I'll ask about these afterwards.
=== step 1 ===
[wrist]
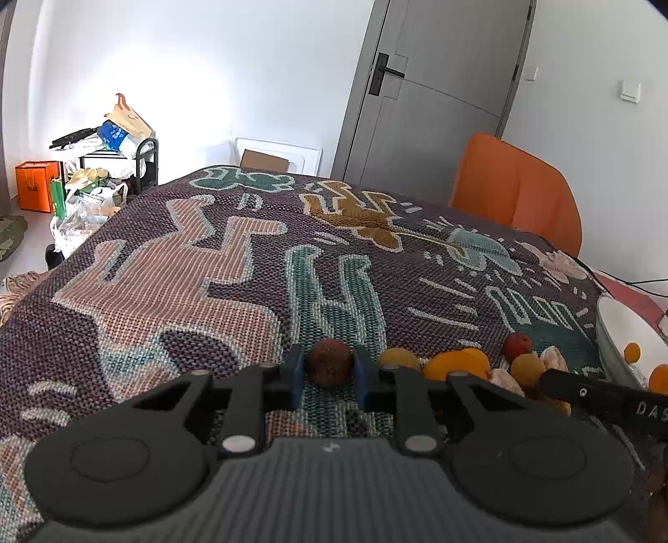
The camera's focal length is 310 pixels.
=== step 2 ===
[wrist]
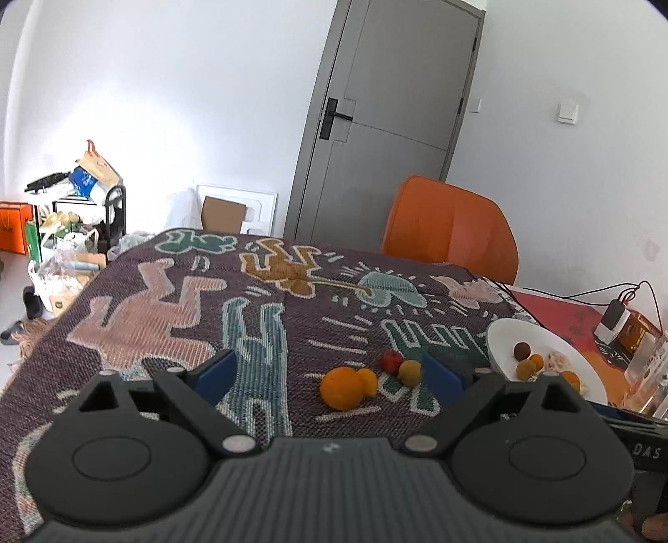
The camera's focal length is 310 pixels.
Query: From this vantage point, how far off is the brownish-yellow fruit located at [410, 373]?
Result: 290 millimetres
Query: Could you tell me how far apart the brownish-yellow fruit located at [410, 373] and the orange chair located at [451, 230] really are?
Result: 713 millimetres
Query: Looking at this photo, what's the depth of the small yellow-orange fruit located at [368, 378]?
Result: 270 millimetres
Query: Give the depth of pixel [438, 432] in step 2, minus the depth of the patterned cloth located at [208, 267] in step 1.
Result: -154 millimetres
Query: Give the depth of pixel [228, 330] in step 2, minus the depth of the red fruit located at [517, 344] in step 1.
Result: 105 millimetres
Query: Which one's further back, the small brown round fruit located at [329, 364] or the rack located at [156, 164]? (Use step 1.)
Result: The rack
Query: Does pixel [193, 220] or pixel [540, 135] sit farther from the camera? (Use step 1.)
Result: Pixel [540, 135]
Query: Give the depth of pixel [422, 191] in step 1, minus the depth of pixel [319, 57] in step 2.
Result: 328 millimetres
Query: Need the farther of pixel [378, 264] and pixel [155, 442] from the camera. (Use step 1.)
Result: Pixel [378, 264]
